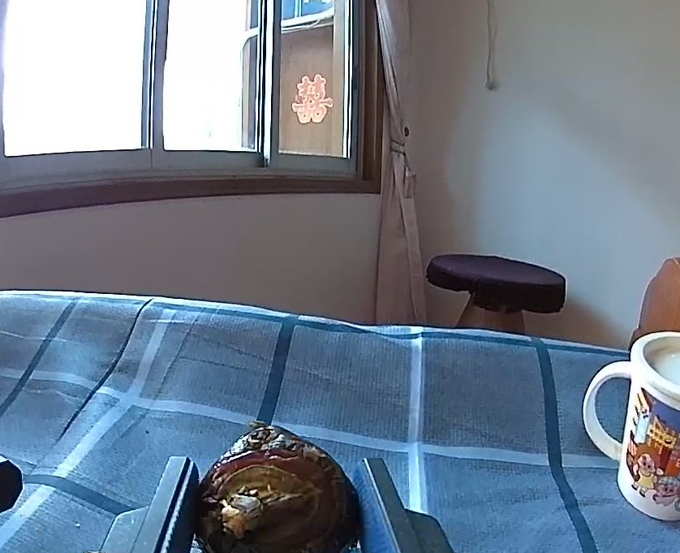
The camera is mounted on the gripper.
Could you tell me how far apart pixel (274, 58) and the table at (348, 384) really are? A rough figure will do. 6 ft.
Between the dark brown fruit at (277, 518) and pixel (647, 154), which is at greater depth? Pixel (647, 154).
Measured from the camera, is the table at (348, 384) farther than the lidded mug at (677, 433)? Yes.
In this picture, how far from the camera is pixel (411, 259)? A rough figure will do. 8 ft.
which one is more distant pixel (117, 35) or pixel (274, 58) Pixel (274, 58).
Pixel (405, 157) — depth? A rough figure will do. 8 ft.
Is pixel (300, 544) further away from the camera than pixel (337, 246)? No.
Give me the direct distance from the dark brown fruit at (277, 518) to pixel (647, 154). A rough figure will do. 8 ft.
